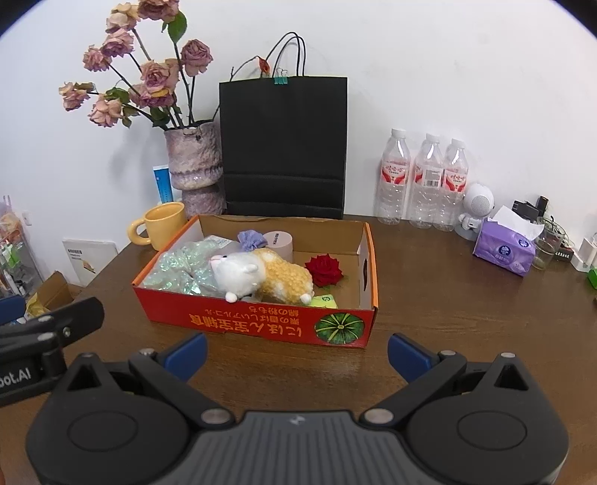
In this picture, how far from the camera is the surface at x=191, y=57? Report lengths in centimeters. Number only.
35.5
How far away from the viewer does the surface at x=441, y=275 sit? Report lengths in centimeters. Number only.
46.7
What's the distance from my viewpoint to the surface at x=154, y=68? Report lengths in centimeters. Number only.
34.1
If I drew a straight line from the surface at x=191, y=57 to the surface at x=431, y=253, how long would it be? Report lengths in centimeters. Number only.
59.9
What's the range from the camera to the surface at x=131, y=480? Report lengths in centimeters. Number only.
3.1
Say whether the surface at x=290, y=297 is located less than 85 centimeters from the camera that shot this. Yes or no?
Yes
